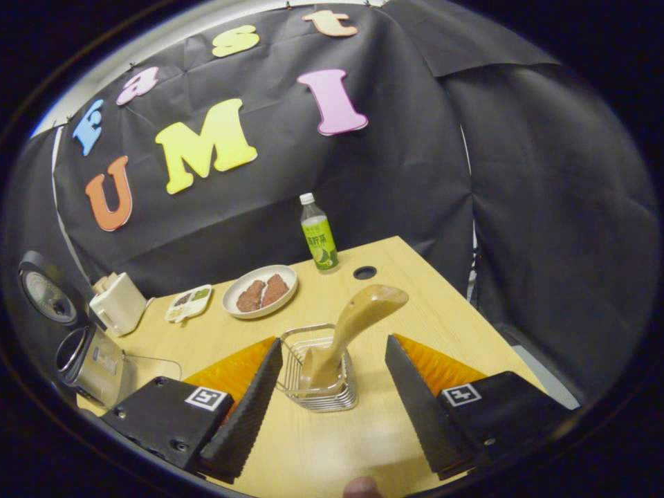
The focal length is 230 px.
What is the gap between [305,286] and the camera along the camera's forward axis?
1.681ft

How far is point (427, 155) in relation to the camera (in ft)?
2.20

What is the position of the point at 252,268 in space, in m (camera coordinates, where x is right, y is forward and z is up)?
(-0.282, 0.753, -0.076)

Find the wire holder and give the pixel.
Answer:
(317, 370)

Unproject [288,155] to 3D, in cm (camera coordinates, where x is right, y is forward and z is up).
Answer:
(-13.9, 64.3, 33.8)

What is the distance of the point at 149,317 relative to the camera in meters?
0.52

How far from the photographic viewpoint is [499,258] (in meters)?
0.69

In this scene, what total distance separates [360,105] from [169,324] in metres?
0.97

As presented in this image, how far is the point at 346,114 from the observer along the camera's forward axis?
0.60 meters

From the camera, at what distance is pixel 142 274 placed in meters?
0.67

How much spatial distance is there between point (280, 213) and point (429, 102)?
0.73m

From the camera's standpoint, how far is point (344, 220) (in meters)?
0.74

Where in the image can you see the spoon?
(355, 321)

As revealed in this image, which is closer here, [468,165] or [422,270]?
[422,270]

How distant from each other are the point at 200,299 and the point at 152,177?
54.9 cm

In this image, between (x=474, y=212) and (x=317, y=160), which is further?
(x=474, y=212)

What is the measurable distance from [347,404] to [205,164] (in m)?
0.81

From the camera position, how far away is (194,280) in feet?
2.38
